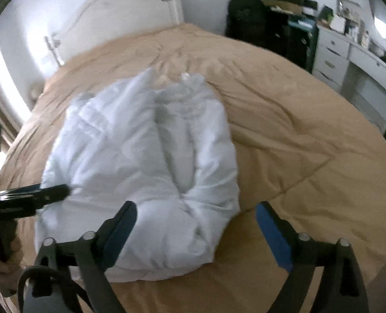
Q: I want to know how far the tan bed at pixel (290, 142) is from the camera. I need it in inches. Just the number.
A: 9.0
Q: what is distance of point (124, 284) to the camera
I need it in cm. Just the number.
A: 14.3
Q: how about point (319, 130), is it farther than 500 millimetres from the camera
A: No
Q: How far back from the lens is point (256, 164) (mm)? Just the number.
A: 215
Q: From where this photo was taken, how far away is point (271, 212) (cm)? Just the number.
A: 8.5
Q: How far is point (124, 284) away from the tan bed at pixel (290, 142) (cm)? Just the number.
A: 32.3
